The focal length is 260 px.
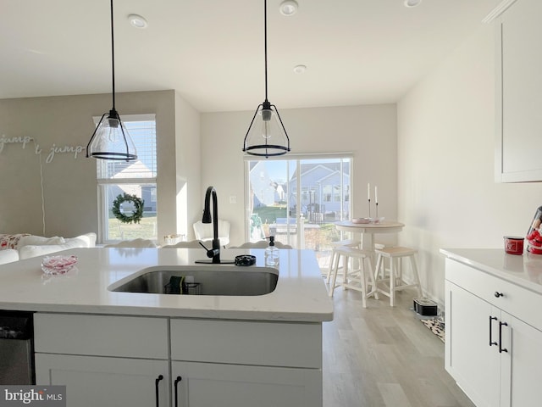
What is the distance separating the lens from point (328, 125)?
14.0ft

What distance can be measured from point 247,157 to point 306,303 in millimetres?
3742

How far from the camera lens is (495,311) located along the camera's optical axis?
1241mm

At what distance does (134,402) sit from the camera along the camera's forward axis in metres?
0.84

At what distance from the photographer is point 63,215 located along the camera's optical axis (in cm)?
382

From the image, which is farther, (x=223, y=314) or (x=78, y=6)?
(x=78, y=6)

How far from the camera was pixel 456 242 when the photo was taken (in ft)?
8.46

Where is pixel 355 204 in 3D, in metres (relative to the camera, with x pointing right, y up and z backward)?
(1.37, -0.02, -4.26)

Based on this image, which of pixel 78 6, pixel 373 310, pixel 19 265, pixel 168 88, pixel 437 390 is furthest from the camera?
pixel 168 88

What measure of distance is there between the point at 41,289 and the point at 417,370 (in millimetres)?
2274

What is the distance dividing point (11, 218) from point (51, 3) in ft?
11.2

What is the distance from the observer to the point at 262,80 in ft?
10.6

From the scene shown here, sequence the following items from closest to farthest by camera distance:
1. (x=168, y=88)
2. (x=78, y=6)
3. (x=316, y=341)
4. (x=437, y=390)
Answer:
(x=316, y=341) < (x=437, y=390) < (x=78, y=6) < (x=168, y=88)

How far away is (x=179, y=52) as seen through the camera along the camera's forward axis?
8.60 feet

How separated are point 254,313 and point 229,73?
2967 mm

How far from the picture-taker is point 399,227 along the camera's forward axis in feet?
9.87

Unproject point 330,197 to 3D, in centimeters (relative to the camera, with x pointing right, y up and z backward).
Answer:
(99, 11, -435)

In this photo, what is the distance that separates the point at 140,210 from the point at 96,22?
7.39ft

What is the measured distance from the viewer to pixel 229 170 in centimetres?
444

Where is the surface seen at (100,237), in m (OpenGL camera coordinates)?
(-2.48, -0.50, -3.80)

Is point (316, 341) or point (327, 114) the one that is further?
point (327, 114)

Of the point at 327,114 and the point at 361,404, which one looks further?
the point at 327,114

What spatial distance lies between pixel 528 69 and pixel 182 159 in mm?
3575
